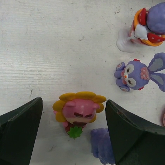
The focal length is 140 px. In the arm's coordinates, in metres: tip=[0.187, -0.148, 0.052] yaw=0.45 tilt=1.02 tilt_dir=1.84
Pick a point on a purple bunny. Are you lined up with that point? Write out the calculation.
Purple bunny: pixel (103, 145)
Where the gripper would land, going straight down: (73, 101)
Gap right in the image ≈ 0.033 m
Gap up in the image ≈ -0.047 m
Image right, in the arm's axes = (cos(yaw), sin(yaw)) = (cos(0.45), sin(0.45)) = (0.900, 0.435)
Image up, in the arm's axes = (-sin(yaw), cos(yaw)) = (-0.435, 0.900)
Move = gap right · image right + gap up · image up = 0.033 · (0.900, 0.435) + (-0.047) · (-0.435, 0.900) = (0.050, -0.028) m
Target = tip + move = (0.187, -0.148) + (0.050, -0.028) = (0.237, -0.176) m
Distance to move = √(0.050² + (-0.028)²) = 0.057 m
Lined up (within 0.02 m)? 0.057 ≥ 0.02, so no
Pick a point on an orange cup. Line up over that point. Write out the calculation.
Orange cup: pixel (155, 44)
Where the gripper would land, going straight down: (73, 101)
Gap right in the image ≈ 0.104 m
Gap up in the image ≈ 0.073 m
Image right, in the arm's axes = (cos(yaw), sin(yaw)) = (cos(0.45), sin(0.45)) = (0.900, 0.435)
Image up, in the arm's axes = (-sin(yaw), cos(yaw)) = (-0.435, 0.900)
Move = gap right · image right + gap up · image up = 0.104 · (0.900, 0.435) + 0.073 · (-0.435, 0.900) = (0.062, 0.111) m
Target = tip + move = (0.187, -0.148) + (0.062, 0.111) = (0.249, -0.037) m
Distance to move = √(0.062² + 0.111²) = 0.127 m
Lined up before moving (within 0.02 m)? 0.127 ≥ 0.02, so no
